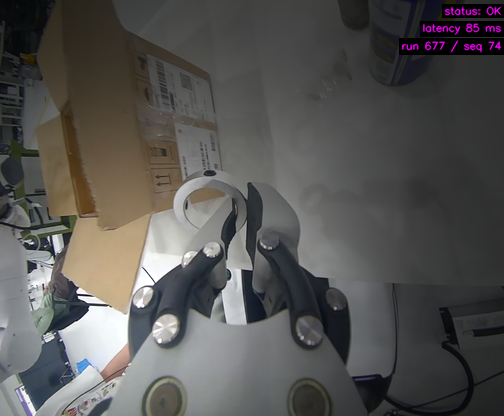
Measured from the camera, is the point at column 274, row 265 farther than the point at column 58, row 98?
no
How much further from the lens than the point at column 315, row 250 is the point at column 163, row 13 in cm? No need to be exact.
Depth difference is 10cm.
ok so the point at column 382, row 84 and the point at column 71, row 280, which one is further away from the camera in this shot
The point at column 71, row 280 is further.
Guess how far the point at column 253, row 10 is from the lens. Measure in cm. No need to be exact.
Somewhere near 28cm.
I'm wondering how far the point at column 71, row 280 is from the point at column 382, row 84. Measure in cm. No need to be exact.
Best guess: 57cm.
